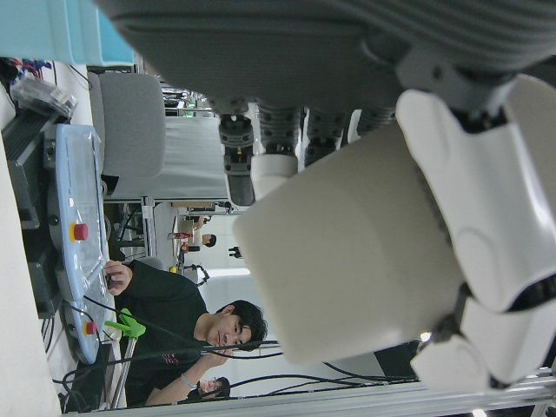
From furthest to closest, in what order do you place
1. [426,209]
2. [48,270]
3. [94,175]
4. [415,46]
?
[94,175]
[48,270]
[426,209]
[415,46]

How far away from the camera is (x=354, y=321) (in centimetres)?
11.1

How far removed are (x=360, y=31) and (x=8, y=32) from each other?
50.1 centimetres

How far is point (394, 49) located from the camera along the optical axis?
0.263ft

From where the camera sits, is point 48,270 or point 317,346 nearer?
point 317,346

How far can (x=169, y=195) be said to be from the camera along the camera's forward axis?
7.624 feet

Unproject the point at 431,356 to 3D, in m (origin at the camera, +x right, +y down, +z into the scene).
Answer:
(0.041, 0.040, 0.108)

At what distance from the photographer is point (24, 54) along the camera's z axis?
1.463ft

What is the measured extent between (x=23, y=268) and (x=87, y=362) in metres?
0.536

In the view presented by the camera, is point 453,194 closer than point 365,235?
Yes

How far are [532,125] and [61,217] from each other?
66.4 centimetres

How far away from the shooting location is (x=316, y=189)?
113mm

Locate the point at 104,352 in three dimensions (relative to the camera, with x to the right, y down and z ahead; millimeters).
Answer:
(-439, 365, 1007)

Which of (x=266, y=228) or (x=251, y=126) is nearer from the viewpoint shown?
(x=266, y=228)

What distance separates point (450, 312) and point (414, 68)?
0.213 feet

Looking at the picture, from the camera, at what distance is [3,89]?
627 mm

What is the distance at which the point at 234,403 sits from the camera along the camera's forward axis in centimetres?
66.8

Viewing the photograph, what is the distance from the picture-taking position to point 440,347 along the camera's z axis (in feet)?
0.338

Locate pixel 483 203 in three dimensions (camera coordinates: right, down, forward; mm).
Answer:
(39, -1, 76)

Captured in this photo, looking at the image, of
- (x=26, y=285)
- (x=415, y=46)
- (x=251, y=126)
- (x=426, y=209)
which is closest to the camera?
(x=415, y=46)

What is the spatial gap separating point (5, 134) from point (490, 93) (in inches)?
27.96

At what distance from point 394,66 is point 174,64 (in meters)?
0.048

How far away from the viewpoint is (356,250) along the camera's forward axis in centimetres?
10.9
